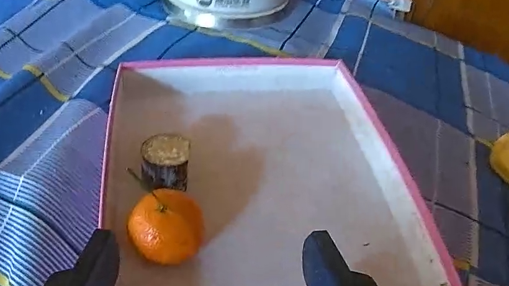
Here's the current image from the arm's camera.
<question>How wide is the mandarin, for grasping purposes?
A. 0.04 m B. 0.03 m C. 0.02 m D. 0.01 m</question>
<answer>A. 0.04 m</answer>
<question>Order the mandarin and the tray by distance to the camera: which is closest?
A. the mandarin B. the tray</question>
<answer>A. the mandarin</answer>
